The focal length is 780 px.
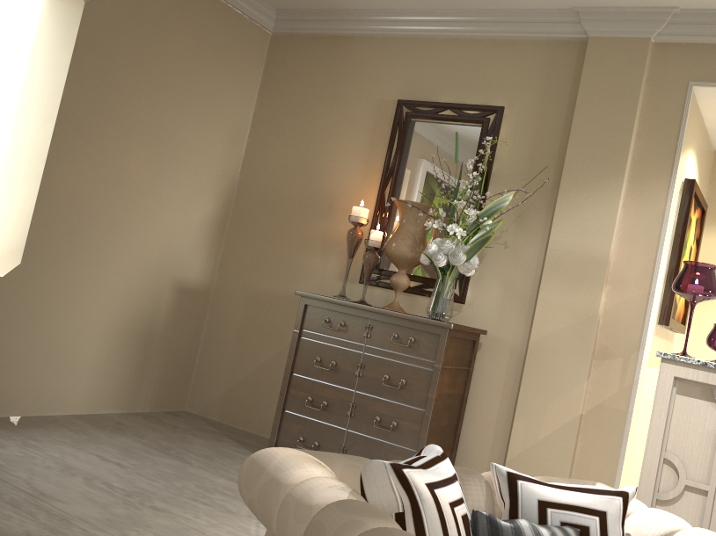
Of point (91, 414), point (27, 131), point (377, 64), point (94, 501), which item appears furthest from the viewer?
point (377, 64)

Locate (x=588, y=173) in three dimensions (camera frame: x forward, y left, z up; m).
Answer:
(3.50, -1.05, 0.43)

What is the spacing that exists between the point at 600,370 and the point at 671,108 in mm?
1215

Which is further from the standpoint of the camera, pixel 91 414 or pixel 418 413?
pixel 91 414

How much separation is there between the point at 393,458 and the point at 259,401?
1150mm

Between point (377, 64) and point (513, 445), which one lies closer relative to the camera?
point (513, 445)

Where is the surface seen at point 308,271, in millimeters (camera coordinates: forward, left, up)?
(4253, 269, -21)

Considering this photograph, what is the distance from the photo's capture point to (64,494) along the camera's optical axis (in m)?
2.65

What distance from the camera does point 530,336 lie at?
3.53 meters

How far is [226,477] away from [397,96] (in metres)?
2.12

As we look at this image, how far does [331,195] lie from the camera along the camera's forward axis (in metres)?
4.25

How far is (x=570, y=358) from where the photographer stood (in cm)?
343

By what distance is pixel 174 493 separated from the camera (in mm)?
2901

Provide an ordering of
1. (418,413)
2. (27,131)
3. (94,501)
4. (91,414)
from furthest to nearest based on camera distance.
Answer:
(91,414) → (27,131) → (418,413) → (94,501)

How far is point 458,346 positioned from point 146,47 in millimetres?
2099

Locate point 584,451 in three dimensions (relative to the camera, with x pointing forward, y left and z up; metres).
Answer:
(3.41, -1.00, -0.81)

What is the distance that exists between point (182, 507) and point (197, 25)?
2512mm

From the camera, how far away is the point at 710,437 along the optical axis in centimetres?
280

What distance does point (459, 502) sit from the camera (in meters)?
1.27

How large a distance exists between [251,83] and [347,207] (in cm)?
100

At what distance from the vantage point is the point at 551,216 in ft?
11.9

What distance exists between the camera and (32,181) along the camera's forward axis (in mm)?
3507
